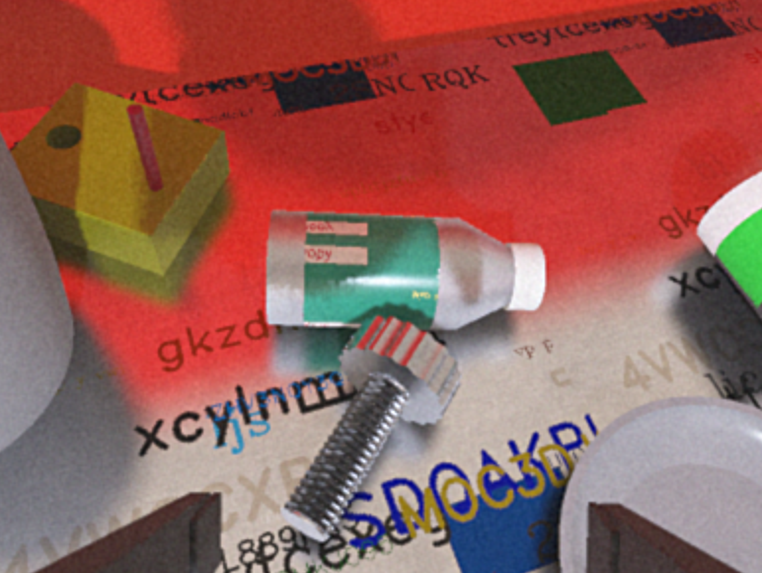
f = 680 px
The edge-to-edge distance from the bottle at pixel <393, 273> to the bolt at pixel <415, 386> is 4 millimetres.
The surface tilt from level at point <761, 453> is 28 degrees.
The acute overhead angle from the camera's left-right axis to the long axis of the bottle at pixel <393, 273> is 1 degree.
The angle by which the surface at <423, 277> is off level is 39 degrees.
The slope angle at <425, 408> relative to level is 90 degrees.
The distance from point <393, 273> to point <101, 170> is 144 millimetres.
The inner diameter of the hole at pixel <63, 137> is 16 millimetres.
